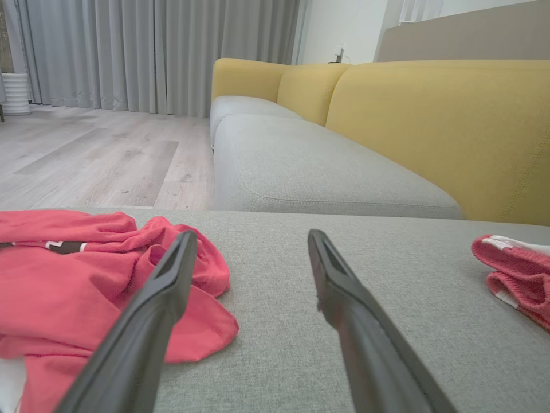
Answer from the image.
<question>Estimate depth: the spot at (x=519, y=35). [centimetres]</question>
<answer>The camera sees the spot at (x=519, y=35) at a depth of 95.2 centimetres.</answer>
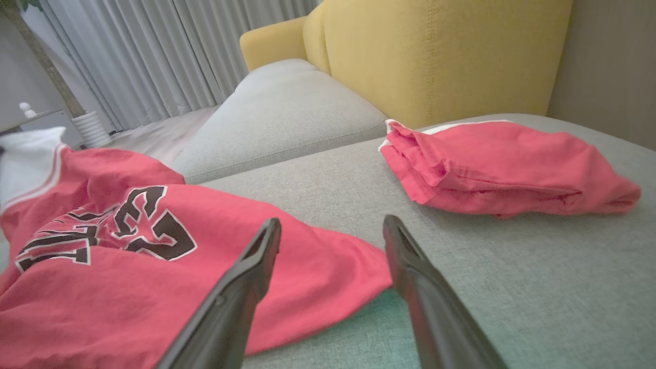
<question>Estimate depth: the spot at (x=416, y=110). [centimetres]</question>
<answer>The camera sees the spot at (x=416, y=110) at a depth of 53.2 centimetres.</answer>
